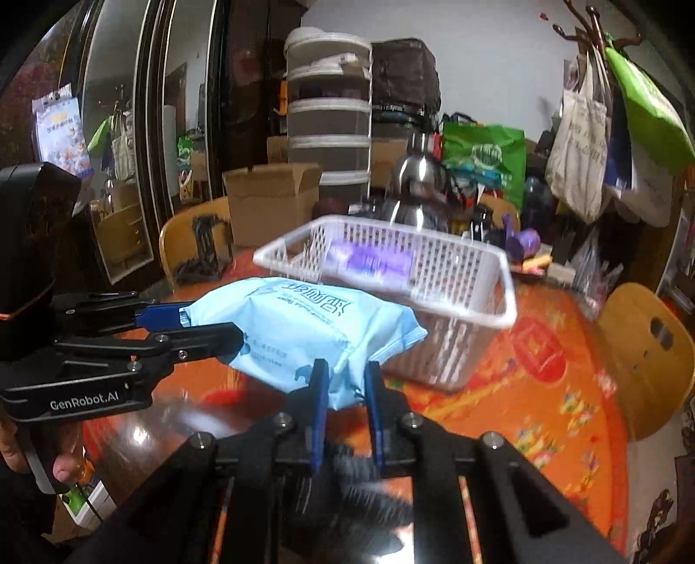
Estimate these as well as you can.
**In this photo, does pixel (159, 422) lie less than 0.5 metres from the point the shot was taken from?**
Yes

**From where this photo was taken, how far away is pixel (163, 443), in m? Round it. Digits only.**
0.21

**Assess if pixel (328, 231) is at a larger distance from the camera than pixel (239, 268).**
No

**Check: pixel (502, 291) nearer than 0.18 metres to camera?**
No

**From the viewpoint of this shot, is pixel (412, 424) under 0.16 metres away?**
Yes

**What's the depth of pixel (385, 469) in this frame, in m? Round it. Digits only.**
0.06

